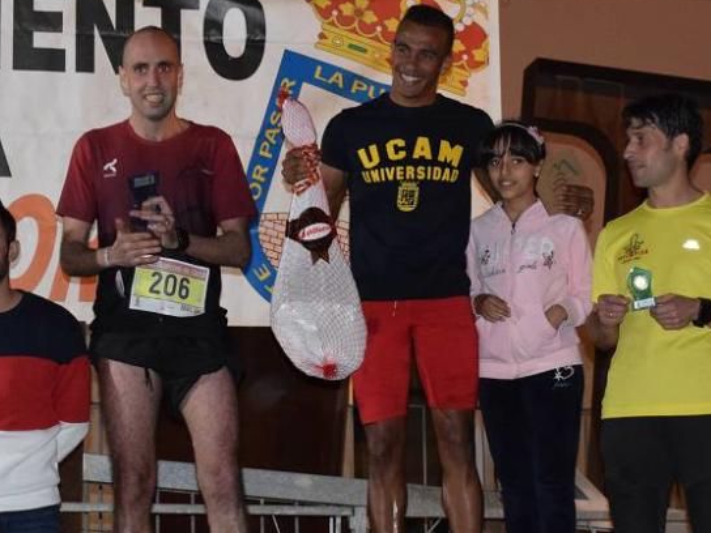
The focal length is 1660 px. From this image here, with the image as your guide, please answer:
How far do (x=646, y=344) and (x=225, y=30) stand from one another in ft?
8.83

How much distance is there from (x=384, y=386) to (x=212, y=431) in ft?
1.79

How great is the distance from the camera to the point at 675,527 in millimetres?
7576

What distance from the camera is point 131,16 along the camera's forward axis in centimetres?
669

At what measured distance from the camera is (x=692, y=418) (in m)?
4.64

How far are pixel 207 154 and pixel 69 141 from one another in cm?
150

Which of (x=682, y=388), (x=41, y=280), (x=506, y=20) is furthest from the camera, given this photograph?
(x=506, y=20)

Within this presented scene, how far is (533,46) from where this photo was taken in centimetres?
1013

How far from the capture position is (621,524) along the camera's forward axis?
4720 millimetres

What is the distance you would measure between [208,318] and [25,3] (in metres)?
2.15

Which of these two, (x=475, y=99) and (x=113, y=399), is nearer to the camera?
(x=113, y=399)

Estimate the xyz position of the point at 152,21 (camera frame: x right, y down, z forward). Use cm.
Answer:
(-81, -98, 670)

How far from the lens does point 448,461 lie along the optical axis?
200 inches

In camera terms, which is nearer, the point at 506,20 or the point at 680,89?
the point at 680,89

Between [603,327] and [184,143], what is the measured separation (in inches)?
55.5

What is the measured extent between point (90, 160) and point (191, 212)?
0.36 meters

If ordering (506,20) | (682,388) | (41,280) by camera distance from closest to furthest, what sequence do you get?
(682,388), (41,280), (506,20)

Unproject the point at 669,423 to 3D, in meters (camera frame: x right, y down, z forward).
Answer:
(0.89, 0.45, 4.67)

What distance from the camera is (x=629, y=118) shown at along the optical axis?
16.1 feet

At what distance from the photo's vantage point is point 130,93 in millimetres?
5182

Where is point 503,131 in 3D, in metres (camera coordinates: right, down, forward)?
(0.47, -0.42, 5.21)

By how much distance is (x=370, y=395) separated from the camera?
5104mm
